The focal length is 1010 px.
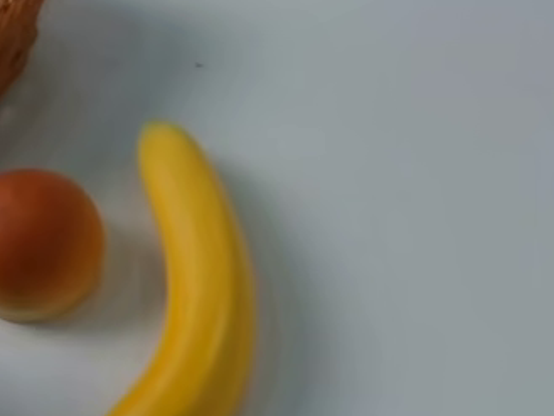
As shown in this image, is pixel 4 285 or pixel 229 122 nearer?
pixel 4 285

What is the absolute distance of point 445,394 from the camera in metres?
0.42

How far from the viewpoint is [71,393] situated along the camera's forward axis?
41.6 cm

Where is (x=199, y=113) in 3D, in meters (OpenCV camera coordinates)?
(-0.040, -0.049, 0.521)

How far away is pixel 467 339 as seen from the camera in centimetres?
43.6

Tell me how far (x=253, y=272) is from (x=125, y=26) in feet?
0.61

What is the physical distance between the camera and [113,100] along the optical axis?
527 millimetres

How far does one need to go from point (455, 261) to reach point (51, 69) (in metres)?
0.24

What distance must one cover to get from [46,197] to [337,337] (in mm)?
136

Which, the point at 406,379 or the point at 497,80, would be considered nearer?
the point at 406,379

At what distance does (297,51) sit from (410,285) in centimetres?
16.2

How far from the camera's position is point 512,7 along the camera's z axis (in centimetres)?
57.4

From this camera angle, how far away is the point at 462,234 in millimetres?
471

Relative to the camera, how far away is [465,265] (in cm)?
46.0

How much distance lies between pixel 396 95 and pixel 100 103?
6.08 inches

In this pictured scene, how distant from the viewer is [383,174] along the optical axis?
49.4 cm

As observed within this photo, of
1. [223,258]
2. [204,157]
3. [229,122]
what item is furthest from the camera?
[229,122]

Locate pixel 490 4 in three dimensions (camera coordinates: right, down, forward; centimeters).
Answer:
(11.9, -11.4, 57.6)

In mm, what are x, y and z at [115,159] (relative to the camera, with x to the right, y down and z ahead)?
(-80, -24, 500)

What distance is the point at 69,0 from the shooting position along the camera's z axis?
1.903 feet

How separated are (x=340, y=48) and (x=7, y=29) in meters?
0.18

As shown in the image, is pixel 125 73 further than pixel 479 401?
Yes

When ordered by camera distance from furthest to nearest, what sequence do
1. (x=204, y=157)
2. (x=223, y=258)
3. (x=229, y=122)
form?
1. (x=229, y=122)
2. (x=204, y=157)
3. (x=223, y=258)
